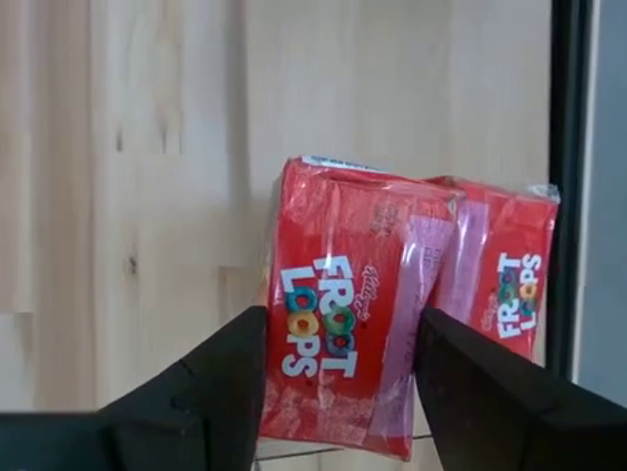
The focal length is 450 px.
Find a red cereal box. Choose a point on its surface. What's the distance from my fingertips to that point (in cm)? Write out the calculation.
Where the fingertips would meet: at (339, 324), depth ~ 10.9 cm
Red cereal box: at (366, 221), depth ~ 10.3 cm
Ahead = object depth - fingertip depth = 10.3 - 10.9 = -0.6 cm
Right of the fingertips ~ 0.6 cm
Down from the fingertips ~ -2.5 cm
Distance = sqrt(ahead**2 + right**2 + down**2) = sqrt((-0.6)**2 + 0.6**2 + (-2.5)**2) = 2.6 cm
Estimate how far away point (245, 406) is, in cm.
8.0
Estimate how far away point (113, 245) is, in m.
0.268
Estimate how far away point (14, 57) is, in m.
0.252
